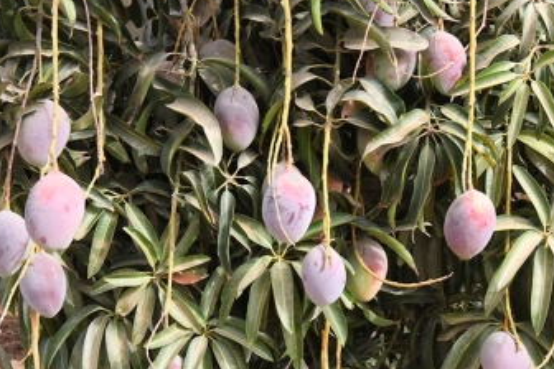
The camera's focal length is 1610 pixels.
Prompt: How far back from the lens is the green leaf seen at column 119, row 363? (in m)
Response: Close to 2.34 m.

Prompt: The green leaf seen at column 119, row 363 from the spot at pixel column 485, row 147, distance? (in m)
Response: I get 0.62 m.

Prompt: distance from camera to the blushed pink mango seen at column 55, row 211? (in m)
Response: 2.08 m or so.

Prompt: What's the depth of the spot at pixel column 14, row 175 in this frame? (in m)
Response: Somewhere near 2.36 m.

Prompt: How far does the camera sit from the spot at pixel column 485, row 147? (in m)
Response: 2.33 m.

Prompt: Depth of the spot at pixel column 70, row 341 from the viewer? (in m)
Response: 2.44 m, roughly.

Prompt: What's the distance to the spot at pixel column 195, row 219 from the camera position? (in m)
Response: Maybe 2.40 m.

